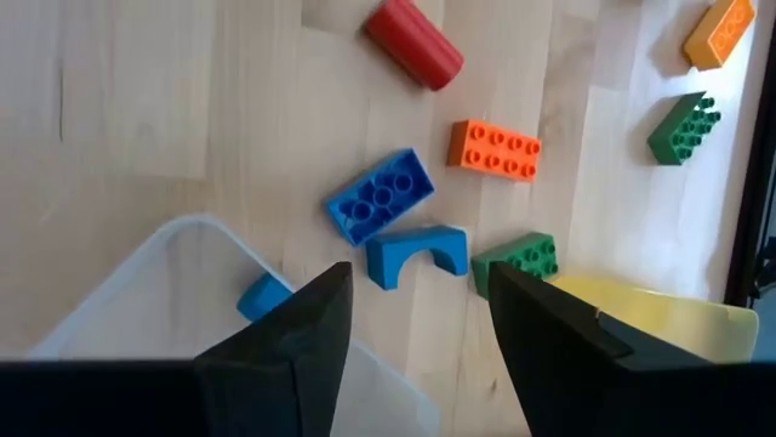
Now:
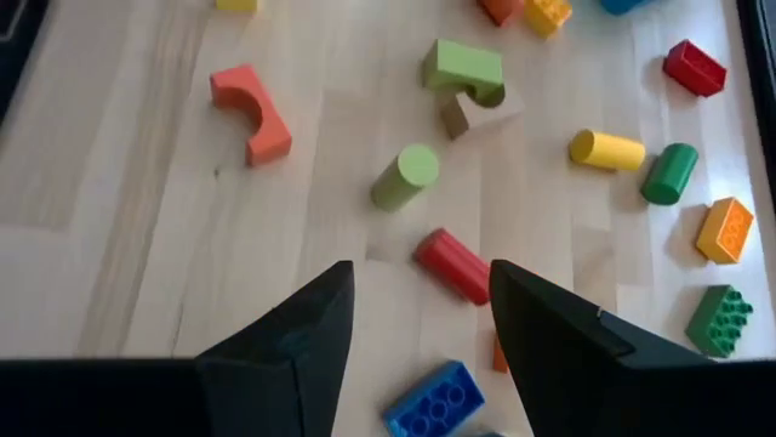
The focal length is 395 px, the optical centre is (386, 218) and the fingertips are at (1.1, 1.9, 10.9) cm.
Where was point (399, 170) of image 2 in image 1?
out of view
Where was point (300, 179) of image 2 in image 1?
out of view
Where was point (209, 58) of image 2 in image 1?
out of view
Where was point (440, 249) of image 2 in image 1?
[396, 17]
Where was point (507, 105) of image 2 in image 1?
out of view
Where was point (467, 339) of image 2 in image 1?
[421, 129]
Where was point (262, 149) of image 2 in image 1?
out of view
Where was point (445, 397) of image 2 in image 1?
[391, 184]
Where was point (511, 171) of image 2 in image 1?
out of view
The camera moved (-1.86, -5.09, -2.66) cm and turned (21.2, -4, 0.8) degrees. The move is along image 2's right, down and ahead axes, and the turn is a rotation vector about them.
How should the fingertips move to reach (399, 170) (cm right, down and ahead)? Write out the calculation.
Same point in image 1: out of view, so can't triangulate
Depth by eye ≈ 24.9 cm
Right of the camera = (x - centre x) × depth / focal length = (399 - 386) × 24.9 / 395 = 0.8 cm
Down from the camera = (y - centre y) × depth / focal length = (170 - 218) × 24.9 / 395 = -3.0 cm
From the fingertips = (right, down, depth) - fingertips = (0.8, -3.0, 24.9) - (1.1, 1.9, 10.9) = (-0.3, -4.9, 14.0) cm
If I closed now, would that point be between the fingertips? no
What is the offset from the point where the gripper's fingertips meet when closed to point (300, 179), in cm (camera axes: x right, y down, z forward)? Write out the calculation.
Same point in image 1: out of view, so can't triangulate
Depth by eye ≈ 28.7 cm
Right of the camera = (x - centre x) × depth / focal length = (300 - 386) × 28.7 / 395 = -6.2 cm
Down from the camera = (y - centre y) × depth / focal length = (179 - 218) × 28.7 / 395 = -2.8 cm
From the fingertips = (right, down, depth) - fingertips = (-6.2, -2.8, 28.7) - (1.1, 1.9, 10.9) = (-7.3, -4.7, 17.8) cm
If I closed now, would that point be between the fingertips? no
